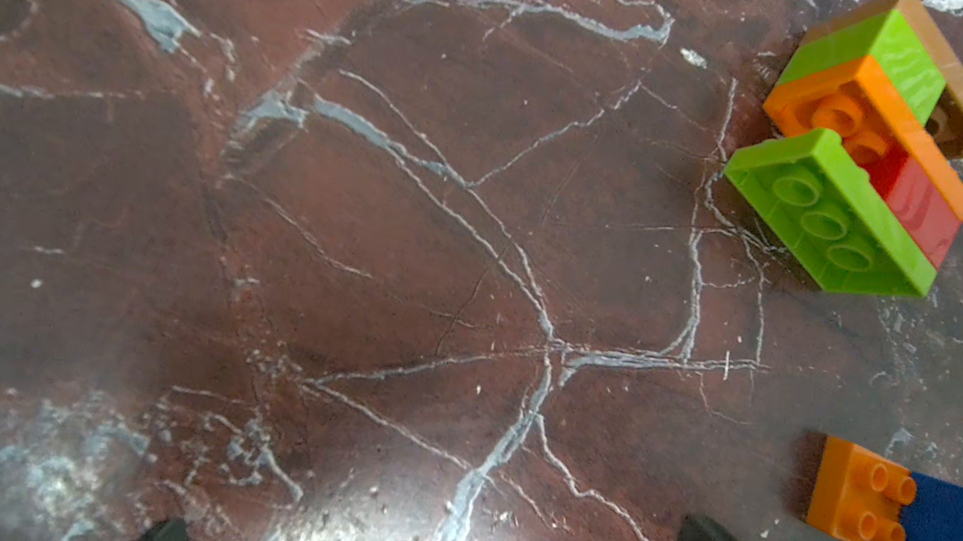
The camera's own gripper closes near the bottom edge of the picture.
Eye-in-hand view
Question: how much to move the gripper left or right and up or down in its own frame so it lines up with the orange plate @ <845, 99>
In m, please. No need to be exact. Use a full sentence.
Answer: The alignment correction needed for the orange plate @ <845, 99> in the gripper's own frame is 0.13 metres to the right and 0.06 metres up.

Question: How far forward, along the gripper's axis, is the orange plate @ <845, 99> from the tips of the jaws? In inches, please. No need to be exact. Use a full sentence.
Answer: Along the gripper's pointing direction, the orange plate @ <845, 99> lies ahead of the fingertips by 4 inches.

